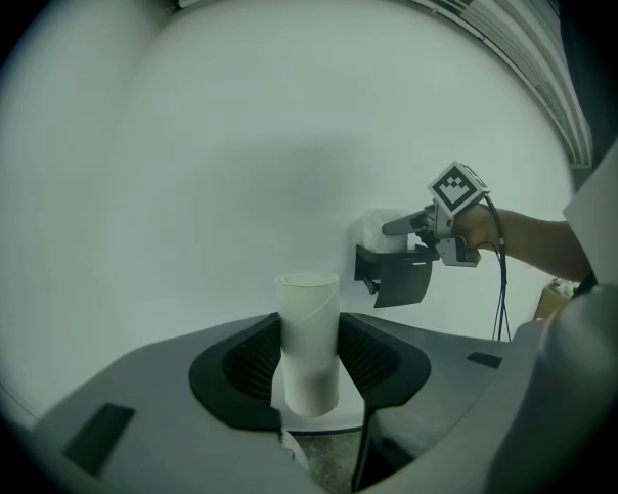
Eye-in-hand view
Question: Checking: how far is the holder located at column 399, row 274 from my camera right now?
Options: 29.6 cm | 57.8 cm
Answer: 29.6 cm

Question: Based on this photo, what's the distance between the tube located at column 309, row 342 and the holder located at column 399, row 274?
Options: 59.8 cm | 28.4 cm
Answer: 28.4 cm

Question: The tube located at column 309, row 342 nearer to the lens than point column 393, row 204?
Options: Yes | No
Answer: Yes

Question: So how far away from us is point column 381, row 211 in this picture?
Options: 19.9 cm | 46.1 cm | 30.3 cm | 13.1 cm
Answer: 30.3 cm

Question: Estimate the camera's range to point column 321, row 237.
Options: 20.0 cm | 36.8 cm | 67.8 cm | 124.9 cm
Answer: 36.8 cm

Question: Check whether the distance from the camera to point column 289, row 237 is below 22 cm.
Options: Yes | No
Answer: No

